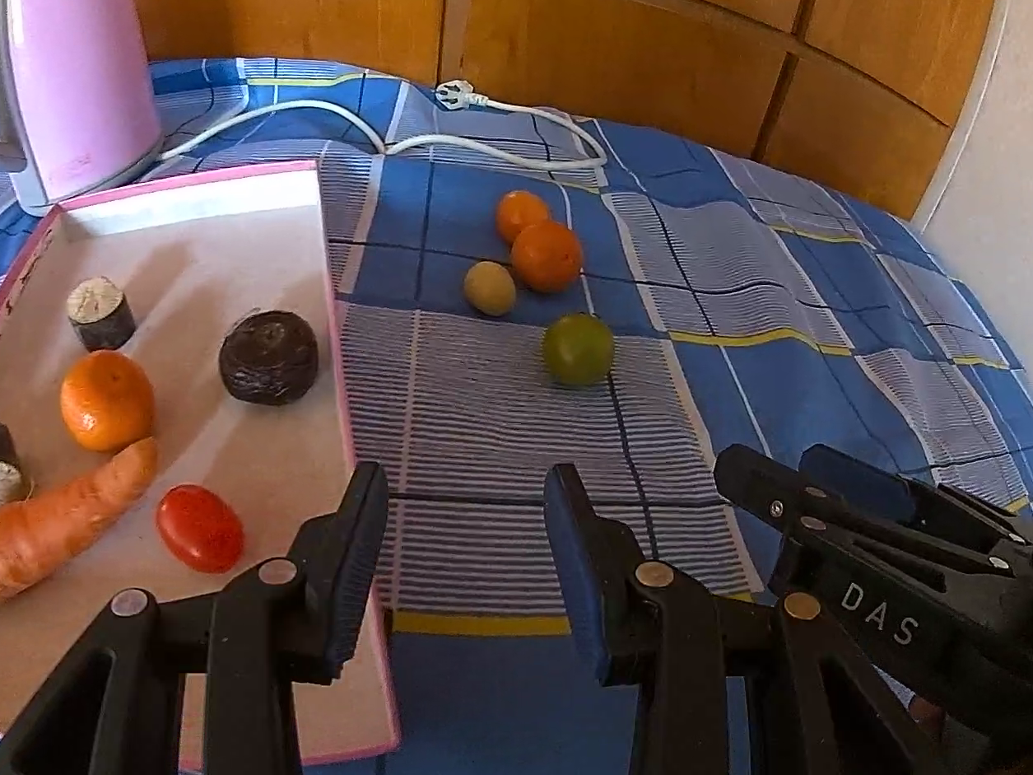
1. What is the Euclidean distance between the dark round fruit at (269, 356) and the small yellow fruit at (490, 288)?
roughly 11.4 cm
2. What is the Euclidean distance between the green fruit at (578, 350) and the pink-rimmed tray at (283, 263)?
roughly 15.9 cm
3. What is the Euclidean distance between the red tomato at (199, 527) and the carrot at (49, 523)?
roughly 6.0 cm
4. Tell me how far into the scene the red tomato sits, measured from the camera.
roughly 13.4 cm
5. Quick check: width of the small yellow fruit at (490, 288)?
roughly 2.7 cm
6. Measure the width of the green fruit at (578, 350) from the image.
roughly 3.3 cm
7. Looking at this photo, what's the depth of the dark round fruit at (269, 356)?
roughly 18.5 cm
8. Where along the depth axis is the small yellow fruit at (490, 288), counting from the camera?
roughly 25.0 cm
